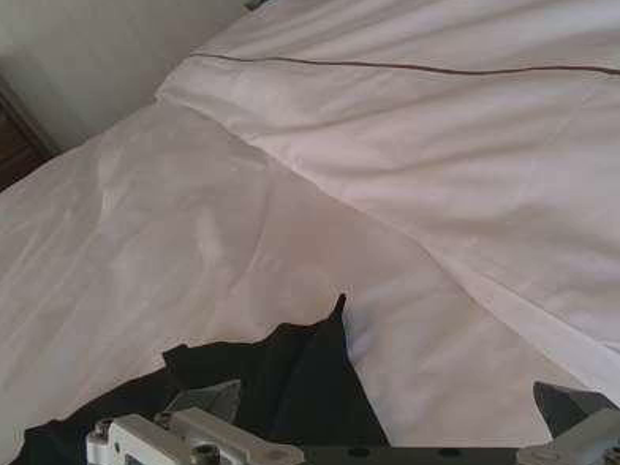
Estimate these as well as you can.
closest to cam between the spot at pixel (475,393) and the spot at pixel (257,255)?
The spot at pixel (475,393)

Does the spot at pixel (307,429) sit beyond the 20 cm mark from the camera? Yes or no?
Yes

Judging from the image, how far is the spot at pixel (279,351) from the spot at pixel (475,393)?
Approx. 15.3 cm

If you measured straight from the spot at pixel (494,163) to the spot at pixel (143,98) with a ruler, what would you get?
Approx. 326.3 cm

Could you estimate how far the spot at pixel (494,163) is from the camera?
Approx. 46.4 cm

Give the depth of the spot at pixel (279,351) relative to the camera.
Approx. 46.6 cm

